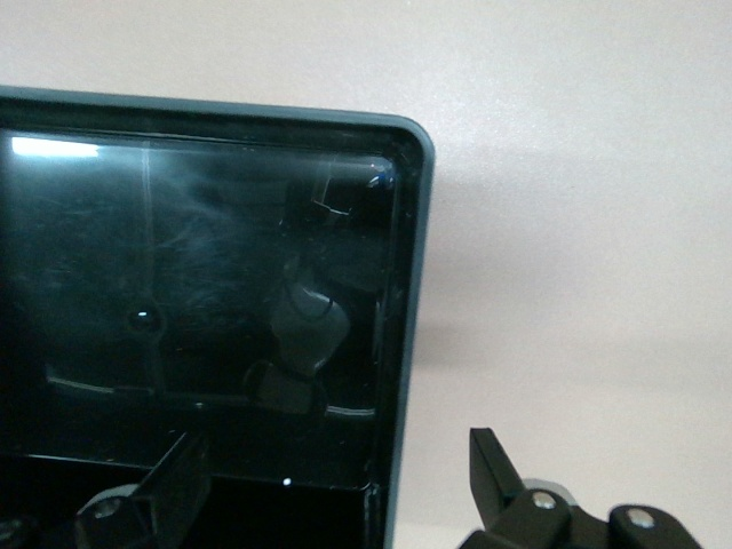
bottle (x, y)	not found
camera depth of the box wall seen at x=413, y=286	178 millimetres
